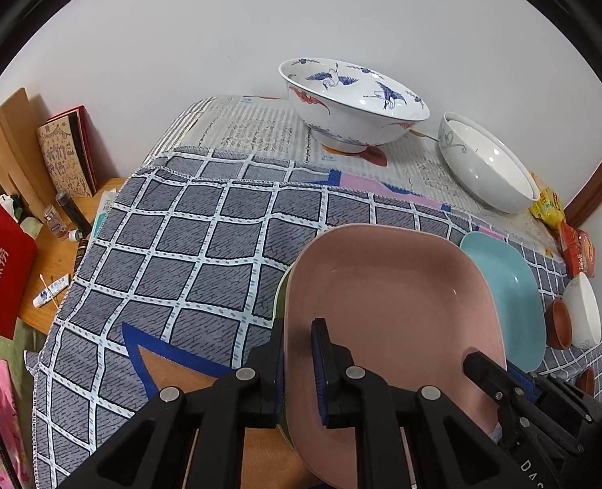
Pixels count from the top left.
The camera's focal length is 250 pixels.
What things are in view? Plates, bowls, a checked cloth, newspaper, a gripper
Is the spot at pixel (x=220, y=131) at less than 20 cm from the camera? no
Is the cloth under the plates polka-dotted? No, it's checked
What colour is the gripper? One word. Black
Where along the depth axis is the pink plate located at (x=394, y=306), counting from the camera in centimeters? 15 cm
Which is nearest the camera out of the spot at pixel (x=121, y=327) and the grey checked cloth located at (x=162, y=266)? the spot at pixel (x=121, y=327)
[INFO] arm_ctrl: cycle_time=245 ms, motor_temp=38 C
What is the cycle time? 245 ms
